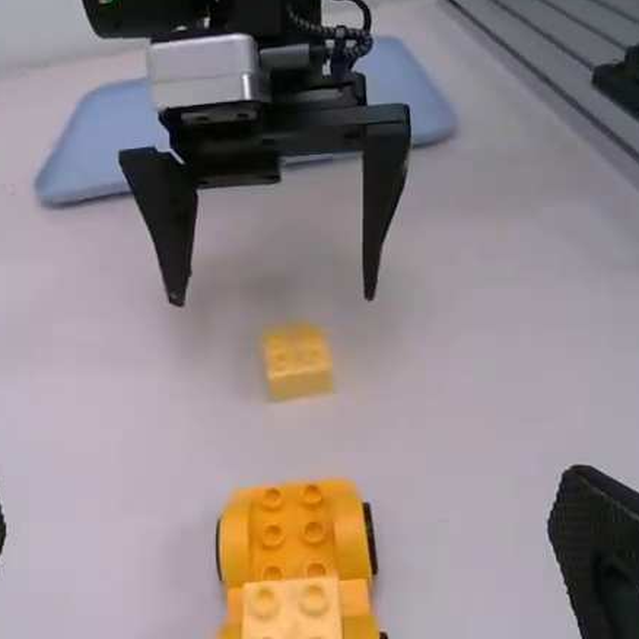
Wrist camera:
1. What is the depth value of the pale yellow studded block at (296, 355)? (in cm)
Roughly 30 centimetres from the viewpoint.
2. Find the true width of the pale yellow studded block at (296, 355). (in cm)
3 centimetres or so.
